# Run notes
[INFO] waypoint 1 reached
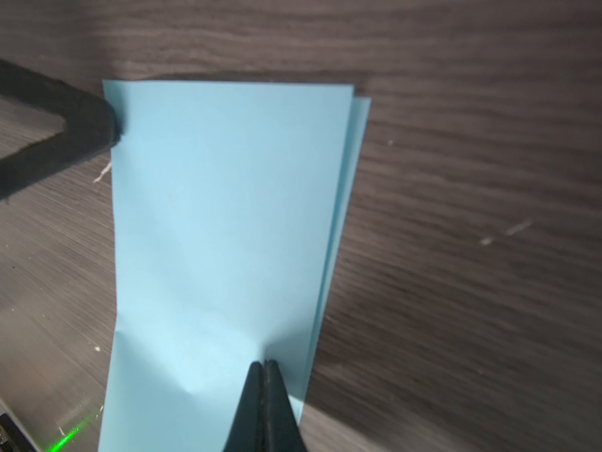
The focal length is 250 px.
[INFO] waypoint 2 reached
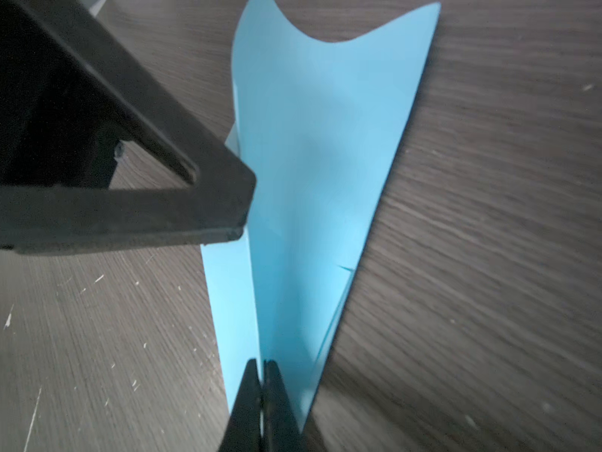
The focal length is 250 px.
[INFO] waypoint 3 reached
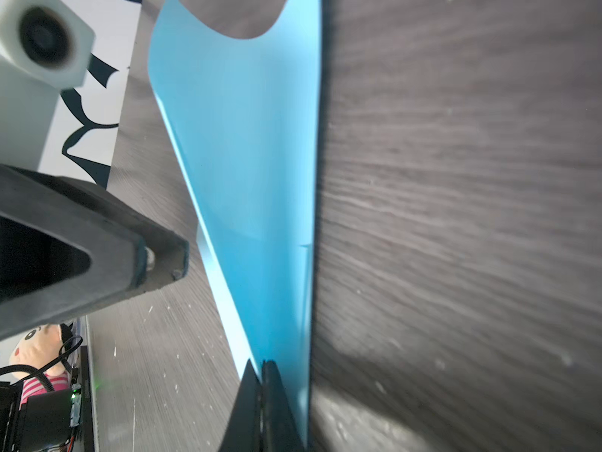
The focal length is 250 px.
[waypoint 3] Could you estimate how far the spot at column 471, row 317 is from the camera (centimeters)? 6.2
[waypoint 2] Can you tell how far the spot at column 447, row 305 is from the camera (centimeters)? 8.5
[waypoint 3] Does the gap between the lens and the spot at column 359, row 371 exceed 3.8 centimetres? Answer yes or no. yes
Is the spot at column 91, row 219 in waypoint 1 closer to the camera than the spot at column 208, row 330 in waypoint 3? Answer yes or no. yes
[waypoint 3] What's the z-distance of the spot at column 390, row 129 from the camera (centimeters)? 7.9
